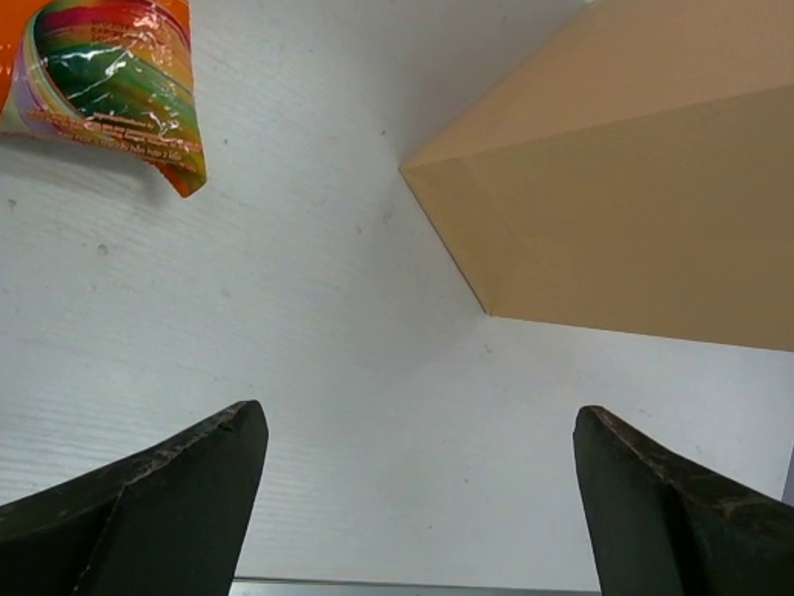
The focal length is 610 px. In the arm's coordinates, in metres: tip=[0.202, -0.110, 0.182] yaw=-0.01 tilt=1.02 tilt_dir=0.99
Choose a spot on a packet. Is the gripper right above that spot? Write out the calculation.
Packet: pixel (72, 57)
Where the gripper would land: (187, 360)
Error right in the picture ≈ -0.048 m
Error up in the picture ≈ 0.111 m
Picture right, in the arm's axes = (cos(yaw), sin(yaw)) = (cos(-0.01), sin(-0.01)) = (1.000, -0.010)
Picture up, in the arm's axes = (-sin(yaw), cos(yaw)) = (0.010, 1.000)
Move = error right × picture right + error up × picture up = -0.048 × (1.000, -0.010) + 0.111 × (0.010, 1.000) = (-0.047, 0.111) m
New position = tip + move = (0.202, -0.110) + (-0.047, 0.111) = (0.155, 0.001) m
Distance to move = √((-0.047)² + 0.111²) = 0.121 m
Lined up (within 0.02 m)? 0.121 ≥ 0.02, so no
